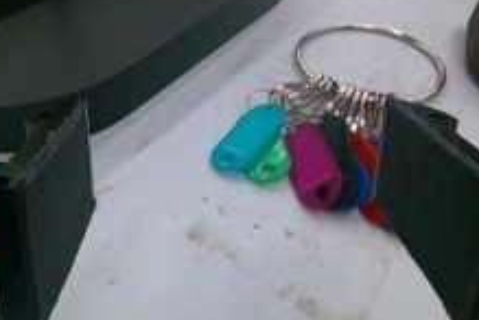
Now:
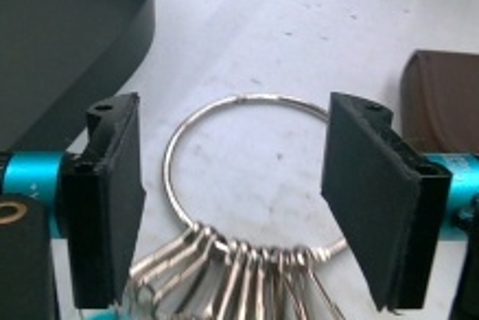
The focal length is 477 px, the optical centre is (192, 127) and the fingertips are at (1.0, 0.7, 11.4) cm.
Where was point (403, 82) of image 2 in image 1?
[469, 22]
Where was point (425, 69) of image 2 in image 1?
out of view
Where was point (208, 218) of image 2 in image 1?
[327, 77]
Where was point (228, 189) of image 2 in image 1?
[340, 68]
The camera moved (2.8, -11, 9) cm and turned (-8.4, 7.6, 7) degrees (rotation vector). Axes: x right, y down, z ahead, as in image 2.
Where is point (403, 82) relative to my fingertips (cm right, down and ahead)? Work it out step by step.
In image 1: (469, 22)
Lens distortion: small
Without the rotation = (469, 22) rotated by (8.4, -7.6, -7) degrees = (382, -74)
Parallax in y = -74 - 82 = -156 px
Pixels from centre = -74 - 127 = -201 px
Depth = (focal length * move down - pixels from centre * move ahead) / parallax = (477 * (-11) - (-201) * 9) / (-156) = (-5247 - (-1809)) / (-156) = -3438 / (-156) = 22.0 cm
Right of the camera = (x - centre x) * depth / focal length = (403 - 192) * 22.0 / 477 = 9.7 cm
Down from the camera = (y - centre y) * depth / focal length = (82 - 127) * 22.0 / 477 = -2.1 cm
Offset = (right, down, depth) - fingertips = (9.7, -2.1, 22.0) - (1.0, 0.7, 11.4) = (8.7, -2.8, 10.6) cm
Between the fingers? no
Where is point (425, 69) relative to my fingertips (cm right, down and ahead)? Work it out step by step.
In image 1: out of view, so can't triangulate
Estimated depth ≈ 20.6 cm
Right of the camera = (x - centre x) * depth / focal length = (425 - 192) * 20.6 / 477 = 10.1 cm
Down from the camera = (y - centre y) * depth / focal length = (69 - 127) * 20.6 / 477 = -2.5 cm
Offset = (right, down, depth) - fingertips = (10.1, -2.5, 20.6) - (1.0, 0.7, 11.4) = (9.1, -3.2, 9.2) cm
Between the fingers? no
